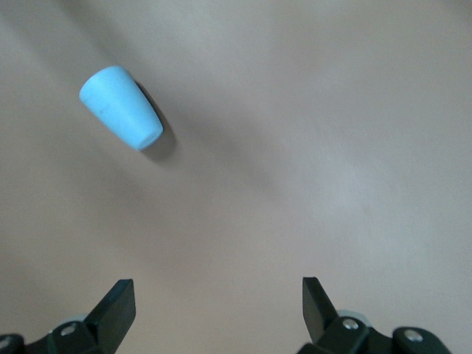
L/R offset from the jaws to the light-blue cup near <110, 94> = Left: 6.2 inches.
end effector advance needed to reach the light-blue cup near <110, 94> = 9.5 inches.
